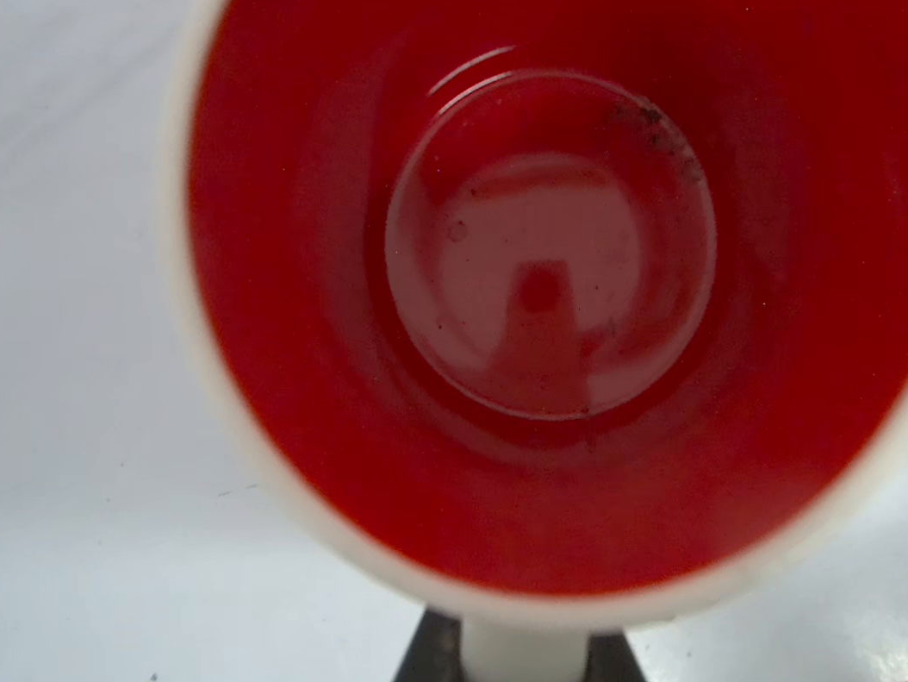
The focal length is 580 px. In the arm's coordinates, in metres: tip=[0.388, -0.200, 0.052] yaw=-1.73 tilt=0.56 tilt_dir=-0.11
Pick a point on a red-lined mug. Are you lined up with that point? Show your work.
Red-lined mug: at (605, 334)
Spot straight below the gripper: (514, 603)
Gap right in the picture ≈ 0.019 m
Gap up in the picture ≈ 0.040 m
Picture right, in the arm's axes = (cos(yaw), sin(yaw)) = (cos(-1.73), sin(-1.73)) = (-0.159, -0.987)
Picture up, in the arm's axes = (-sin(yaw), cos(yaw)) = (0.987, -0.159)
Move = gap right · picture right + gap up · picture up = 0.019 · (-0.159, -0.987) + 0.040 · (0.987, -0.159) = (0.036, -0.025) m
Target = tip + move = (0.388, -0.200) + (0.036, -0.025) = (0.424, -0.225) m
Length of the move = √(0.036² + (-0.025)²) = 0.044 m
Lined up (within 0.02 m)? 0.044 ≥ 0.02, so no
